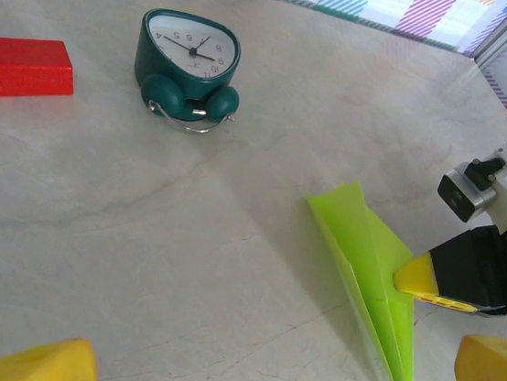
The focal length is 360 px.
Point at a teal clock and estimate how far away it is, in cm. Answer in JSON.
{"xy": [188, 55], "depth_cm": 30.4}
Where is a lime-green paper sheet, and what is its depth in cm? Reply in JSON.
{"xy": [367, 251], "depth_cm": 30.4}
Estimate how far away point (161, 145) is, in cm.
30.7
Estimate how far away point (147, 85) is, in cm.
28.6
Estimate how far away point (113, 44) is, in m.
0.338
